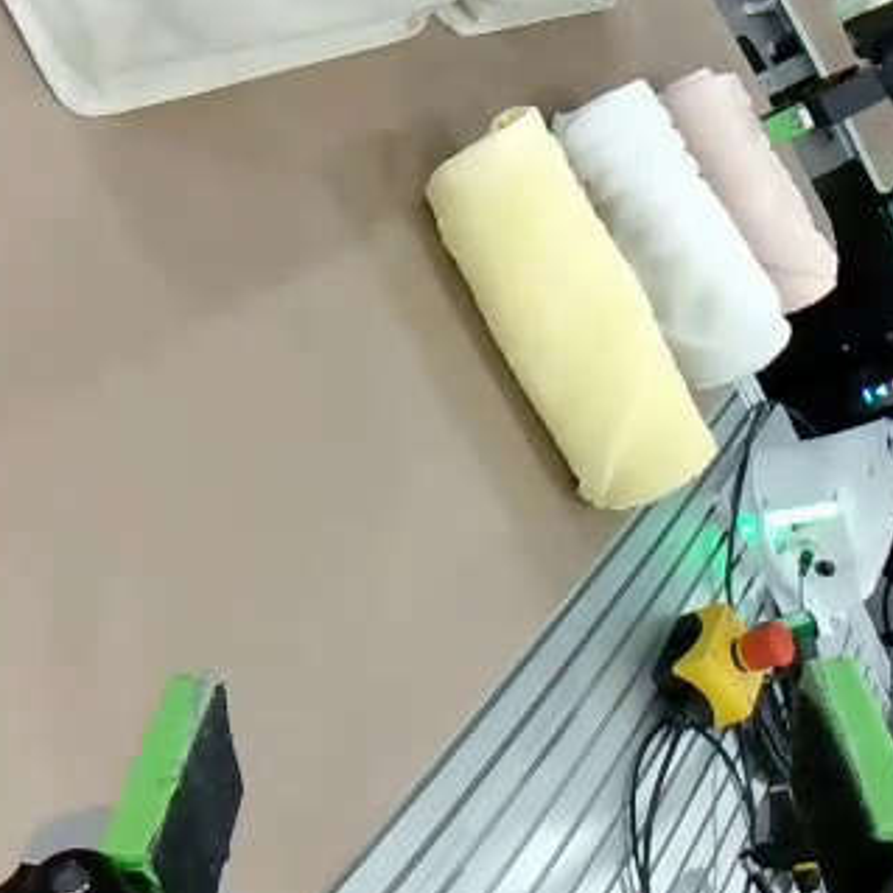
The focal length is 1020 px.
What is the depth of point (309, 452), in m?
0.431
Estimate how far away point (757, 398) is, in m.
1.110
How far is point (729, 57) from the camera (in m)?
1.040
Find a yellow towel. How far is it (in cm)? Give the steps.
Position in the image: (566, 312)
Edges: (475, 147), (667, 492)
Span in pixels = √((667 − 475)² + (492 − 147)²) = 395 px
True span ≈ 20.6 cm
Distance = focal length × true span ÷ span in pixels = 1020 × 20.6 ÷ 395 = 53.2 cm
